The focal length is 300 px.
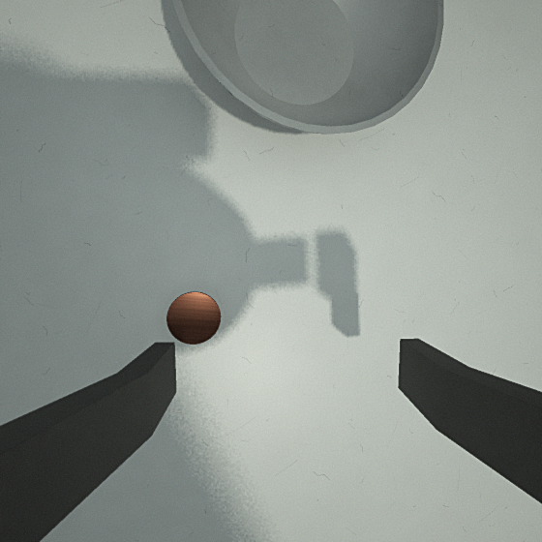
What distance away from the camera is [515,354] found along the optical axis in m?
0.182

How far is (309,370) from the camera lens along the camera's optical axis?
0.505 ft

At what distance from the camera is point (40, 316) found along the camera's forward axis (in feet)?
0.419

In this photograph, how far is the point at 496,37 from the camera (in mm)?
176

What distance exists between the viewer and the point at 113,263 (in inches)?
5.26

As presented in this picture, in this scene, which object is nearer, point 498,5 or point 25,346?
point 25,346

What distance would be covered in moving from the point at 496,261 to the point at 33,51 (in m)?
0.257

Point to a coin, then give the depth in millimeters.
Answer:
(194, 317), 139 millimeters

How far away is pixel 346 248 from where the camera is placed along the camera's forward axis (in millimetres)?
157

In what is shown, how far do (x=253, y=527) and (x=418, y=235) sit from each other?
17.5 cm

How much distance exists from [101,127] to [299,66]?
0.098 metres

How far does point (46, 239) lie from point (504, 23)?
27.6 centimetres

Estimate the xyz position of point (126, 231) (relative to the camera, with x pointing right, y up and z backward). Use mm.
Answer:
(-65, 18, -134)

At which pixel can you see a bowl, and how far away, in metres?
(317, 56), 0.149 metres

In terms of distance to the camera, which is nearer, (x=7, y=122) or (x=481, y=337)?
(x=7, y=122)

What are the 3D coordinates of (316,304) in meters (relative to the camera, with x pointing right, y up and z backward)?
(0.023, -0.017, -0.154)

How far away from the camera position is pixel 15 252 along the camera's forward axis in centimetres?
12.5

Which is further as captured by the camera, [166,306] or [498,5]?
[498,5]

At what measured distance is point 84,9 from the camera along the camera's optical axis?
5.11 inches
